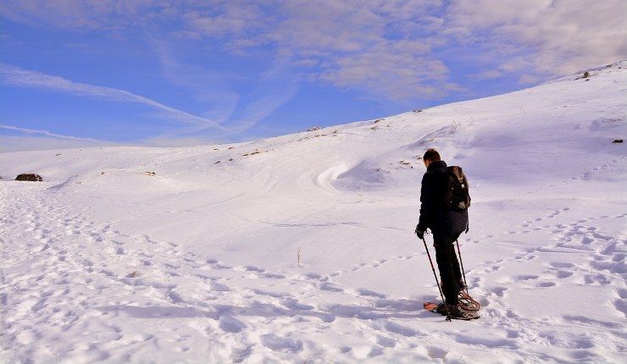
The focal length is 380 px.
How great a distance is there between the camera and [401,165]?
55.4 ft

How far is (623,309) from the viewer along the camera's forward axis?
4520 mm

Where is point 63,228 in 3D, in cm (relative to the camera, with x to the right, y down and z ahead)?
(-717, 133, 1090)

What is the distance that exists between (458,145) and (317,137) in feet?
34.9

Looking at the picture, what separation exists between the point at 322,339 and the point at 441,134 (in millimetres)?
17535

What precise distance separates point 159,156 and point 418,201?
3066 cm

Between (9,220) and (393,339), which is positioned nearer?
(393,339)

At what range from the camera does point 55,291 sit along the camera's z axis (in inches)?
225

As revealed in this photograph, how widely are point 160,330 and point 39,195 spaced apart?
64.9ft

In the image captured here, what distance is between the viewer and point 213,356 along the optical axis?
12.4 ft

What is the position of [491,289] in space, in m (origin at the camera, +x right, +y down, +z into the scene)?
(2.59, 1.56, 5.52)

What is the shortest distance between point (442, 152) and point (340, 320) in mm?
14217

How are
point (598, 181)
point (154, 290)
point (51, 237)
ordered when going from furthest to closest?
point (598, 181)
point (51, 237)
point (154, 290)

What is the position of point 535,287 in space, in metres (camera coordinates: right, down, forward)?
(3.16, 1.50, 5.39)

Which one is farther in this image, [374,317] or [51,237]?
[51,237]

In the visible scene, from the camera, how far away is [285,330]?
4.39 meters

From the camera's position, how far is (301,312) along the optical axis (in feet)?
16.3

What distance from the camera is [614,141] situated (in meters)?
13.9

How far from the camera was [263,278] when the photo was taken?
6527 millimetres

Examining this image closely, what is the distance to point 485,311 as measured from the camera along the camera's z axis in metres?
4.83

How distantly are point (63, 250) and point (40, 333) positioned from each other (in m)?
4.72

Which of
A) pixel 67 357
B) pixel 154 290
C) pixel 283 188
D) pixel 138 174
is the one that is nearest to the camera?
pixel 67 357
